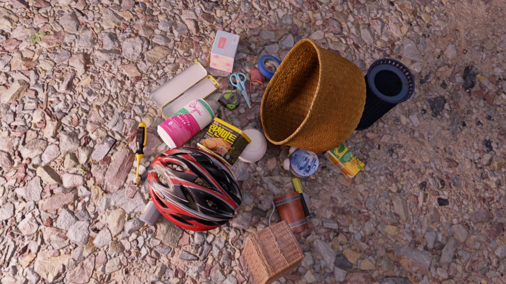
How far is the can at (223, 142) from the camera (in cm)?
108.6
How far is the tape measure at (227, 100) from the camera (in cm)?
118.2
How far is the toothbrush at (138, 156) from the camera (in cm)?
109.4
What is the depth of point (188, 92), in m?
1.167
